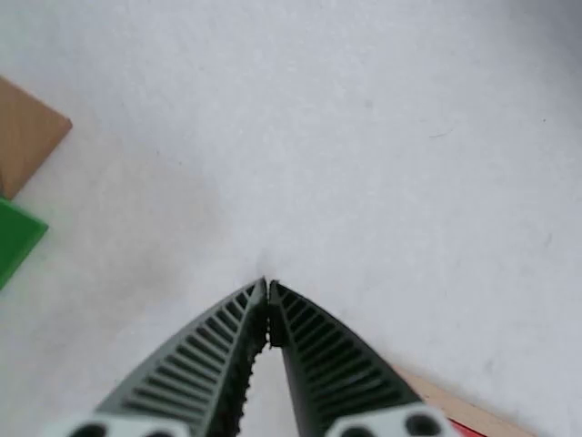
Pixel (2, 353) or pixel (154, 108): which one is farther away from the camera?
Pixel (154, 108).
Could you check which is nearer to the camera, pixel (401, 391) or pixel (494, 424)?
Pixel (401, 391).
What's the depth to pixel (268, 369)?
Roughly 16.3 cm.
